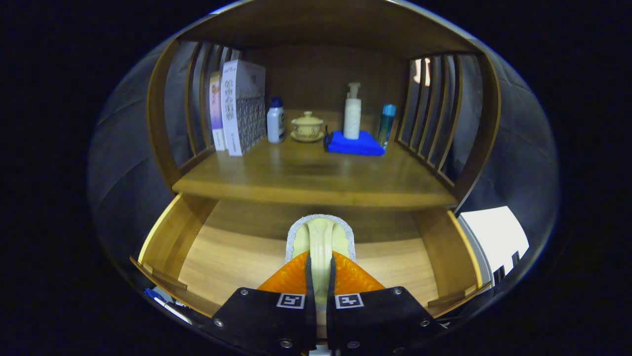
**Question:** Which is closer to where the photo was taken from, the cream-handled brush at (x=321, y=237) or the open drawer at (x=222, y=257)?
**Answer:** cream-handled brush

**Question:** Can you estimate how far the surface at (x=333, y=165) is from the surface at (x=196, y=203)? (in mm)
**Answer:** 299

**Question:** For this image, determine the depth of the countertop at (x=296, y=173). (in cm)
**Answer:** 27.6

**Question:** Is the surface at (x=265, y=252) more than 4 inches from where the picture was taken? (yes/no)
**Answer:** Yes.

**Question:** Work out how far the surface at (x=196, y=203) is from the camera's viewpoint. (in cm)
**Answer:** 26.2

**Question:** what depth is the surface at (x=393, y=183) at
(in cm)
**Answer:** 26.4

